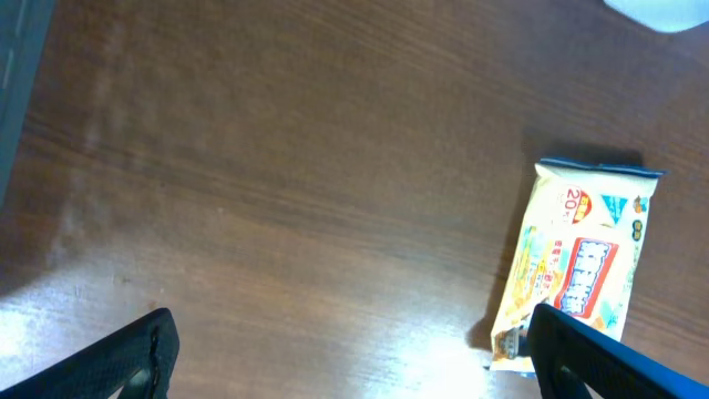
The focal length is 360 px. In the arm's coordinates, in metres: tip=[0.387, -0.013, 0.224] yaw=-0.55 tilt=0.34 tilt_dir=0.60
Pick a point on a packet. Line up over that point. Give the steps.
Packet: at (584, 223)
Spot straight below the gripper: (318, 198)
Offset right in the image ≈ 0.241 m
Offset up in the image ≈ -0.021 m
Image right, in the arm's axes = (cos(yaw), sin(yaw)) = (cos(-0.55), sin(-0.55)) = (0.853, -0.523)
Image up, in the arm's axes = (-sin(yaw), cos(yaw)) = (0.523, 0.853)
Move = offset right · image right + offset up · image up = 0.241 · (0.853, -0.523) + (-0.021) · (0.523, 0.853) = (0.195, -0.144) m
New position = tip + move = (0.387, -0.013) + (0.195, -0.144) = (0.582, -0.157) m
Length of the move = √(0.195² + (-0.144)²) = 0.242 m
Already lined up (within 0.02 m)? 0.242 ≥ 0.02, so no
